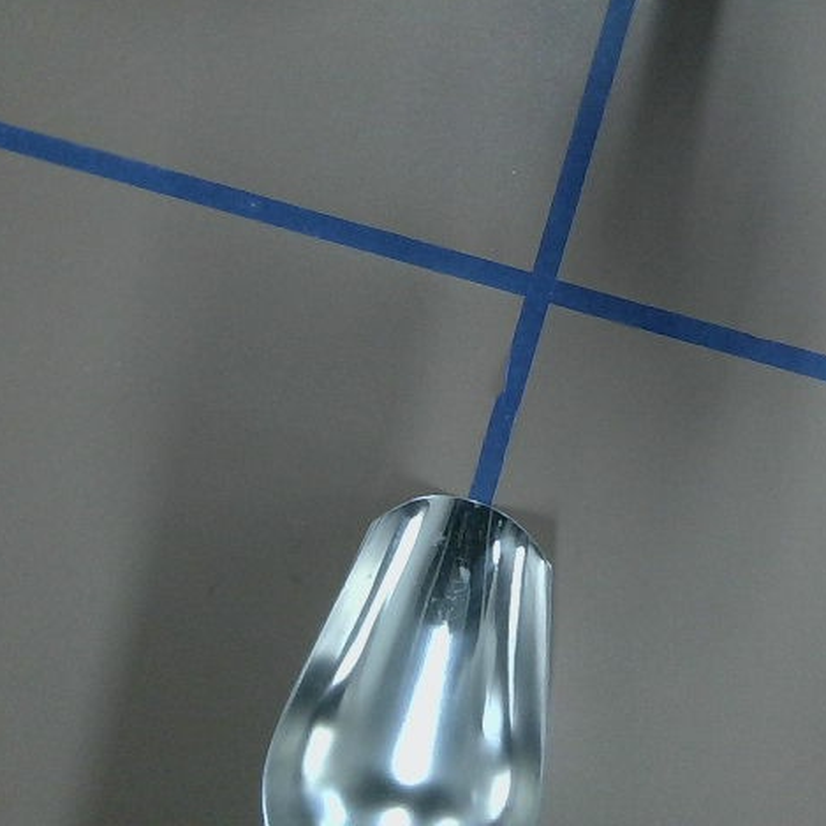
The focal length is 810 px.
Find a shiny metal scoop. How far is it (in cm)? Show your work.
Pixel: (414, 715)
Edge pixels: (308, 659), (548, 665)
Apparent size = √((548 - 308)² + (665 - 659)²) = 240 px
Actual size ≈ 8.9 cm
Depth = focal length · actual size / apparent size = 810 · 8.9 / 240 = 30.0 cm
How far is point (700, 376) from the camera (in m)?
0.32
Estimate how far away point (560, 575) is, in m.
0.32
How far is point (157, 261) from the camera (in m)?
0.32
